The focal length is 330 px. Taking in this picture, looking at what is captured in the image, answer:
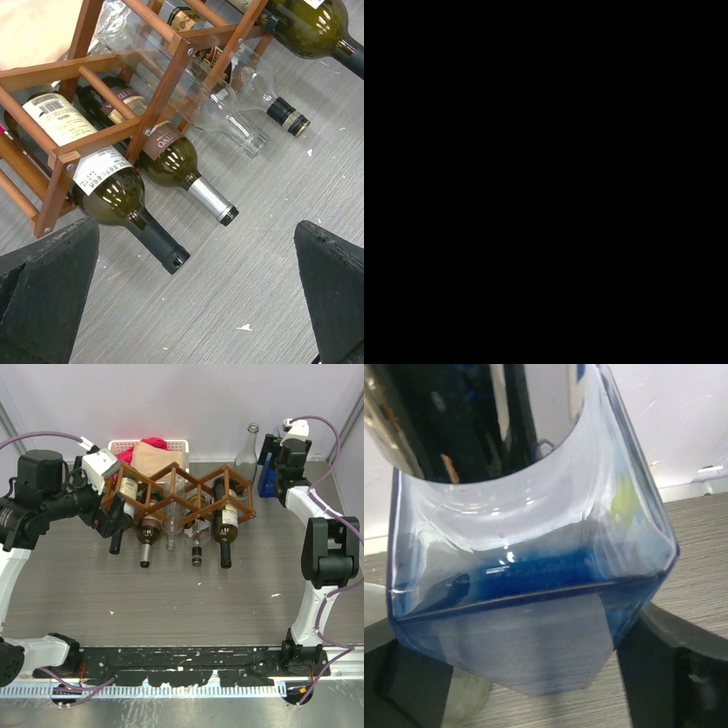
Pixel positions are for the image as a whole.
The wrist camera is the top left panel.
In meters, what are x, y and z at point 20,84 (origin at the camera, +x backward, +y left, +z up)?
(-0.346, 0.166, 0.100)

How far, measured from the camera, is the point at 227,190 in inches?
19.99

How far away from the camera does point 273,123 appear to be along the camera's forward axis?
0.518 metres

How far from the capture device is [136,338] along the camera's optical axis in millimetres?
485

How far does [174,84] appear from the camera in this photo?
0.336m

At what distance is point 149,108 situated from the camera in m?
0.348

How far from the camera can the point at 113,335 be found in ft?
1.604

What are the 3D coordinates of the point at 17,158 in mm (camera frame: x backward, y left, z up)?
(-385, 188, 27)

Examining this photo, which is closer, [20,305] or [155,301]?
[20,305]

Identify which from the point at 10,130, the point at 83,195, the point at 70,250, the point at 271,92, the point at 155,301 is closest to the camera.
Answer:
the point at 70,250

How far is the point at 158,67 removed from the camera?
384 mm

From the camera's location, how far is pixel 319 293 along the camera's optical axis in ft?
0.373

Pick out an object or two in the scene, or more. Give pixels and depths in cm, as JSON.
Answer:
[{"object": "silver-capped bottle", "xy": [186, 171], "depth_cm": 42.2}]

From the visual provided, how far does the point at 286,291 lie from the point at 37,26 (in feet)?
1.733

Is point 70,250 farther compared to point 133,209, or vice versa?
point 133,209

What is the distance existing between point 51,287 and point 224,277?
0.409m

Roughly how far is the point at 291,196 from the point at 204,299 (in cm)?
20.5

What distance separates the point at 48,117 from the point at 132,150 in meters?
0.095
